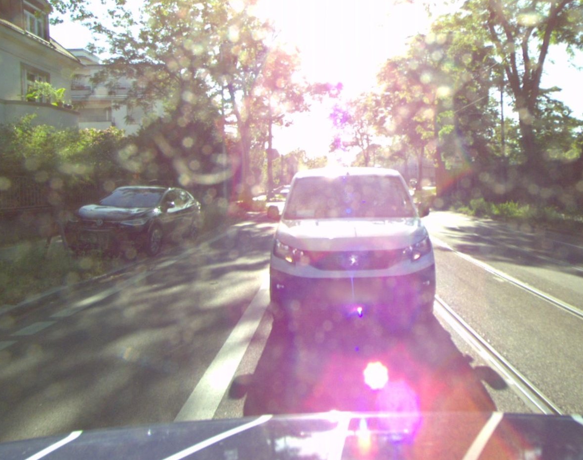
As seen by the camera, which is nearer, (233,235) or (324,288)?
(324,288)

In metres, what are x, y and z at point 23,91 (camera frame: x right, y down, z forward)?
(-11.72, -6.26, 21.24)

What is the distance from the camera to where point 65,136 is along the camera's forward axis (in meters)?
21.9

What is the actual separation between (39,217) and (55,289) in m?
7.02

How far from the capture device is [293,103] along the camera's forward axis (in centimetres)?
3792

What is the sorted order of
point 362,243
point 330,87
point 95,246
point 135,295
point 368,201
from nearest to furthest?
point 362,243
point 368,201
point 135,295
point 95,246
point 330,87

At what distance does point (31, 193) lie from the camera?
14.0 metres

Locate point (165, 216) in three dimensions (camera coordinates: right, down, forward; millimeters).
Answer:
(-2982, -386, 11506)

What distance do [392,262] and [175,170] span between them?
24996 mm

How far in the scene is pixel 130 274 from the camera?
32.0 feet

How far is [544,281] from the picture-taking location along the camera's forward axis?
23.2 ft

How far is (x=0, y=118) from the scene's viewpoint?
19.6 metres

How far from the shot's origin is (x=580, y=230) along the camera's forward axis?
11901mm

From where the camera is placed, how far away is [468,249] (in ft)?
34.6

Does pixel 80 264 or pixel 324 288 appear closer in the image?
pixel 324 288

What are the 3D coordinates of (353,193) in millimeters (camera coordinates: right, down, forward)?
(845, -491, 5762)

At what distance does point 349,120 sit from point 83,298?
66251 millimetres

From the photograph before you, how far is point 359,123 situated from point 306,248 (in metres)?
71.1

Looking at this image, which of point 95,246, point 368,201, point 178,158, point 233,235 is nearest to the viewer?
point 368,201

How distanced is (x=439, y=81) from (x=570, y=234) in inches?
550

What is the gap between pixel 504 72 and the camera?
14072mm

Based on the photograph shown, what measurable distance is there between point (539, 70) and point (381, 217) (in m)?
10.5

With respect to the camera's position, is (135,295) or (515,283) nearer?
(515,283)
